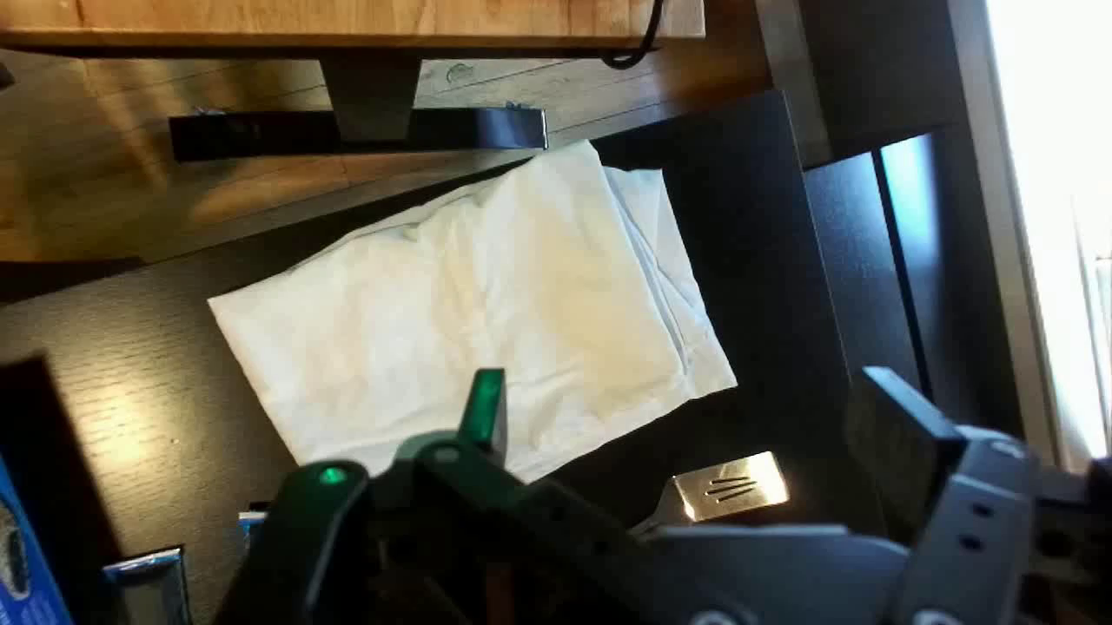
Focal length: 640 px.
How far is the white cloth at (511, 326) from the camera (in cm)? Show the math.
Real size: about 37.8 cm
Endpoints: (275, 424), (686, 255)
Size in the image = sqrt((686 - 275)^2 + (424 - 255)^2) = 444 px
Depth = focal length * real size / size in the image = 640 * 37.8 / 444 = 54.5 cm
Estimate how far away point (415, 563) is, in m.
0.116
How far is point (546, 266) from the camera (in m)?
0.544
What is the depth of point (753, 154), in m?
0.606
